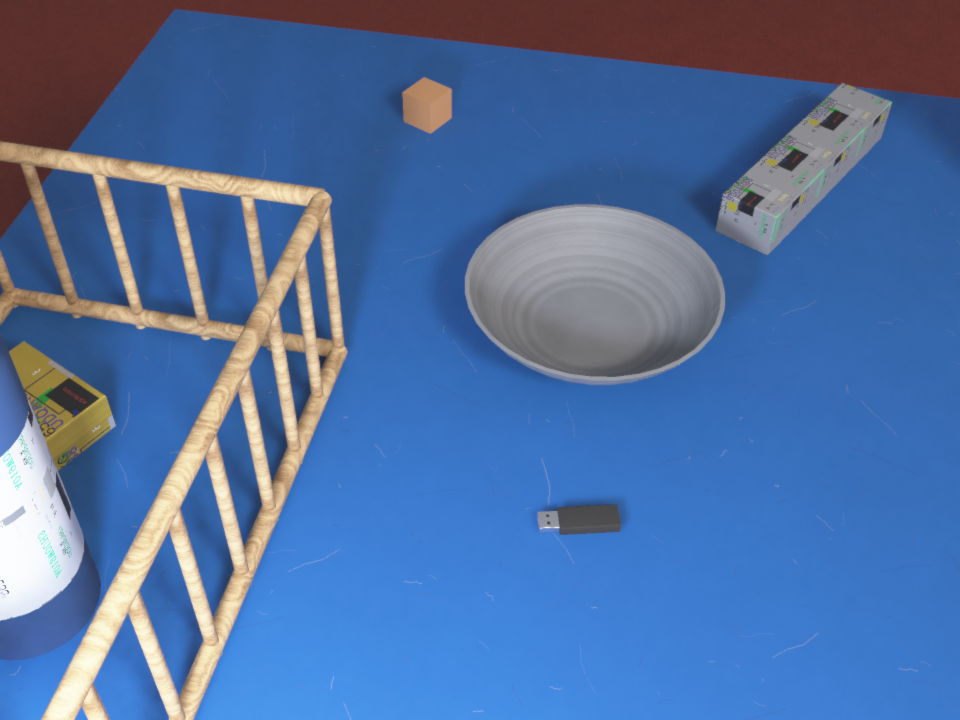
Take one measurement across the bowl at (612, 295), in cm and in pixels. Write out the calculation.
True size ≈ 17.3 cm
Edges: (465, 295), (724, 295)
Size in pixels = 724 - 465 = 259 px
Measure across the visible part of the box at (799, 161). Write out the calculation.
True size ≈ 5.4 cm
Edges: (779, 141), (828, 191)
Size in pixels = √((828 - 779)² + (191 - 141)²) = 70 px
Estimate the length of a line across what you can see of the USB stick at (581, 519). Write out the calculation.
True size ≈ 4.8 cm
Edges: (538, 522), (619, 517)
Size in pixels = √((619 - 538)² + (522 - 517)²) = 81 px
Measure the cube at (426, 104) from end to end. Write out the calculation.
True size ≈ 4.4 cm
Edges: (403, 95), (451, 115)
Size in pixels = √((451 - 403)² + (115 - 95)²) = 52 px
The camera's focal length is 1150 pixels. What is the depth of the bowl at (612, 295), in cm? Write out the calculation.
Depth = focal length · true size / size in pixels = 1150 · 17.3 / 259 = 76.8 cm
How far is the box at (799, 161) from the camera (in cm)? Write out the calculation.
Depth = focal length · true size / size in pixels = 1150 · 5.4 / 70 = 88.7 cm
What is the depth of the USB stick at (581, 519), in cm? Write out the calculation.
Depth = focal length · true size / size in pixels = 1150 · 4.8 / 81 = 68.1 cm
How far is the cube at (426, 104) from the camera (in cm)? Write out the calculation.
Depth = focal length · true size / size in pixels = 1150 · 4.4 / 52 = 97.3 cm
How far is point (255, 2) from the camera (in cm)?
229.1
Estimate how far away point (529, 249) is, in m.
0.823
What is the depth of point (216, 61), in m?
1.030
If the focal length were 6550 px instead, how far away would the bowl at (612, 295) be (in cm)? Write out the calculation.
Depth = focal length · true size / size in pixels = 6550 · 17.3 / 259 = 437.5 cm
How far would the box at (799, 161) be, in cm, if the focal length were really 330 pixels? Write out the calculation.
Depth = focal length · true size / size in pixels = 330 · 5.4 / 70 = 25.5 cm
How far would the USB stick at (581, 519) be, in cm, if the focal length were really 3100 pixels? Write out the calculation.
Depth = focal length · true size / size in pixels = 3100 · 4.8 / 81 = 183.7 cm
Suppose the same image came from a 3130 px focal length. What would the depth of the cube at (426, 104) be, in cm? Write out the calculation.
Depth = focal length · true size / size in pixels = 3130 · 4.4 / 52 = 264.8 cm
